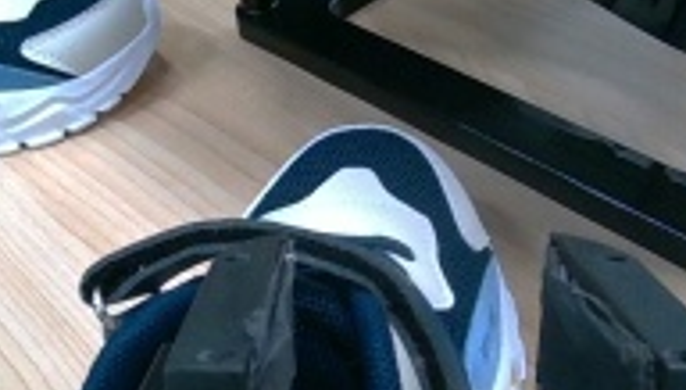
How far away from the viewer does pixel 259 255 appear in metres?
0.094

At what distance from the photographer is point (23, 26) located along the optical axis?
0.324m

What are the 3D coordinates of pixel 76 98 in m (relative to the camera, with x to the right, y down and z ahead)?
(-0.113, -0.041, 0.336)

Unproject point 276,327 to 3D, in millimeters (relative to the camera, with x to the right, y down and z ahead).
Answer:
(-7, 14, 83)

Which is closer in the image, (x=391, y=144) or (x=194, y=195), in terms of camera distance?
(x=391, y=144)

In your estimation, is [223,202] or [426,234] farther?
[223,202]

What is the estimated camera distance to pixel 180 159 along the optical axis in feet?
1.064

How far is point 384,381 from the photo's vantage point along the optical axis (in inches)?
5.28

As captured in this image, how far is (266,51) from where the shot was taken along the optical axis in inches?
14.76

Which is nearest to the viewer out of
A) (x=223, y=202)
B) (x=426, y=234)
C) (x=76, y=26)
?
(x=426, y=234)

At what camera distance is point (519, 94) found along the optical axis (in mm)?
331

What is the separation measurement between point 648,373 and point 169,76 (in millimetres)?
325

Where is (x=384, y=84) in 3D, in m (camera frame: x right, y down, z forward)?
(0.017, -0.046, 0.329)

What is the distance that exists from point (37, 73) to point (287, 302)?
0.895 feet

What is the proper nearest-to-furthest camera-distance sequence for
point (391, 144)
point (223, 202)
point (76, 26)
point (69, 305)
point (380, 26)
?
point (391, 144), point (69, 305), point (223, 202), point (76, 26), point (380, 26)

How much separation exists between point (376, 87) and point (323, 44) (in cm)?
4.0

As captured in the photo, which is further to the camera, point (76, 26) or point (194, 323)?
point (76, 26)

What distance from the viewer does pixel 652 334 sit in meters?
0.075

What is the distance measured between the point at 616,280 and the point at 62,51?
0.290 metres

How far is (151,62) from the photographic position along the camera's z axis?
1.242ft

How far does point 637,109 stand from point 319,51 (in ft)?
0.449

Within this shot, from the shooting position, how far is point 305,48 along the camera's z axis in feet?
1.164
